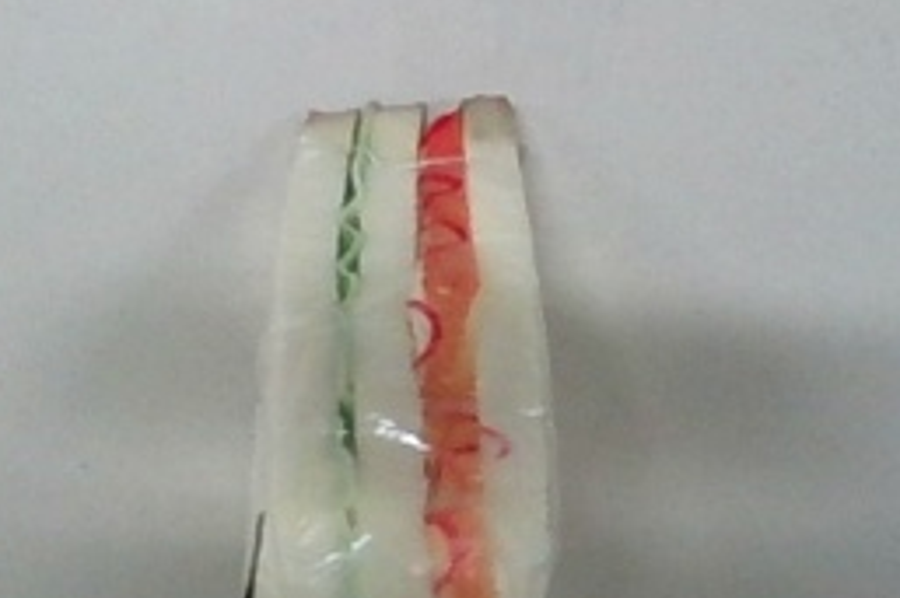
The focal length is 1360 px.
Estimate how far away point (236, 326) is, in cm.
30.3
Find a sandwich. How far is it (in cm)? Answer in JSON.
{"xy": [397, 491], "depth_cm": 23.5}
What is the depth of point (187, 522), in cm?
30.7
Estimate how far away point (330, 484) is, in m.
0.237
